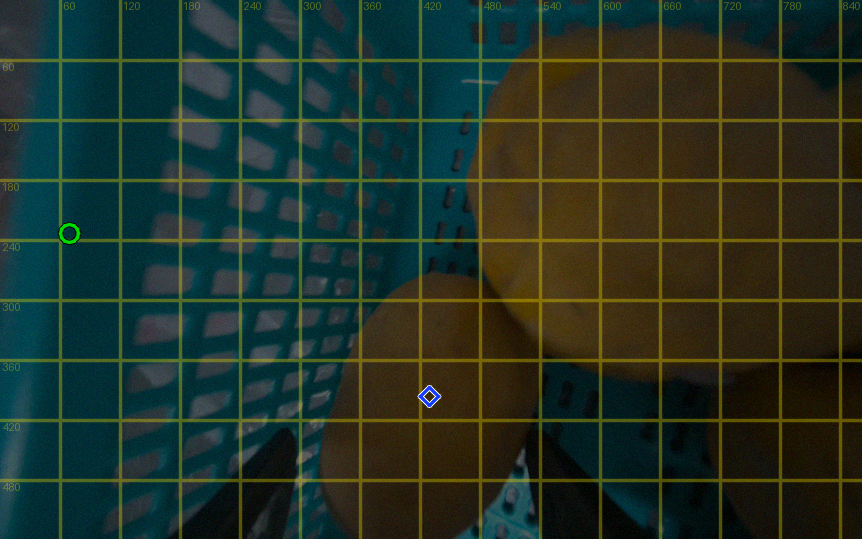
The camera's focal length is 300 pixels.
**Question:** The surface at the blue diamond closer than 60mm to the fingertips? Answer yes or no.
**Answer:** yes

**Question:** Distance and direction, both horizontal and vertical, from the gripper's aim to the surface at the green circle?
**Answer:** left by 60mm, up by 70mm

